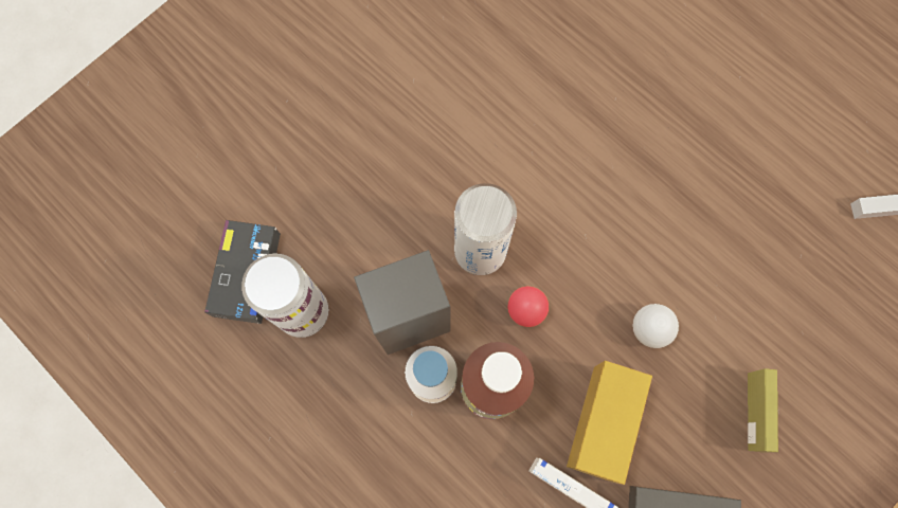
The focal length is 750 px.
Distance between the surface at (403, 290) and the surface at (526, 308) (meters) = 0.149 meters
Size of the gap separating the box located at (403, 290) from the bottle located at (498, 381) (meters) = 0.039 meters
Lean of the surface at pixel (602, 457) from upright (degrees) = 90°
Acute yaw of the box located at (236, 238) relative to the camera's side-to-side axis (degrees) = 82°
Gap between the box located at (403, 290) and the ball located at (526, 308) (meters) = 0.059 meters
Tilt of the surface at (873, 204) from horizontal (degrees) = 0°
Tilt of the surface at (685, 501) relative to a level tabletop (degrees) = 0°
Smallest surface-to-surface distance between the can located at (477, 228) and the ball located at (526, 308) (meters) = 0.030 meters
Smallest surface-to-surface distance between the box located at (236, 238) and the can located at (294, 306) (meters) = 0.012 meters
